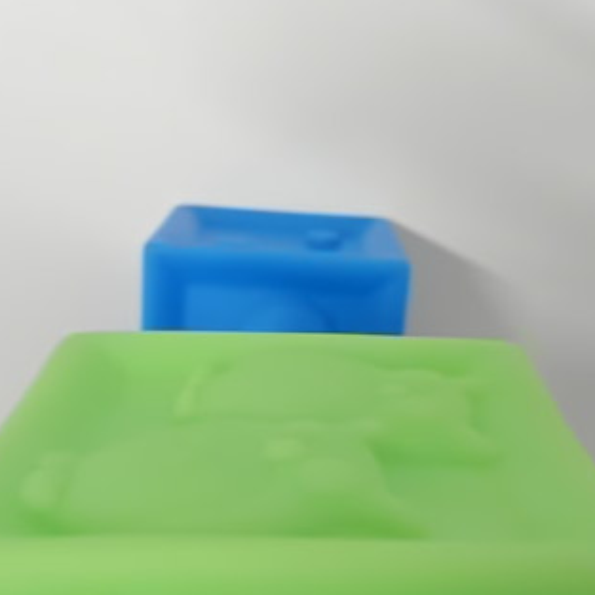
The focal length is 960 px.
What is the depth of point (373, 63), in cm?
22.9
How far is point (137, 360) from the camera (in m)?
0.100
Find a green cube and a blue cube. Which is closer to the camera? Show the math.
Green cube: pixel (192, 578), depth ≈ 6.8 cm
Blue cube: pixel (227, 268), depth ≈ 19.4 cm
Depths: 6.8 < 19.4
Closer: green cube
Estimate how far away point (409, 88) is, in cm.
23.1
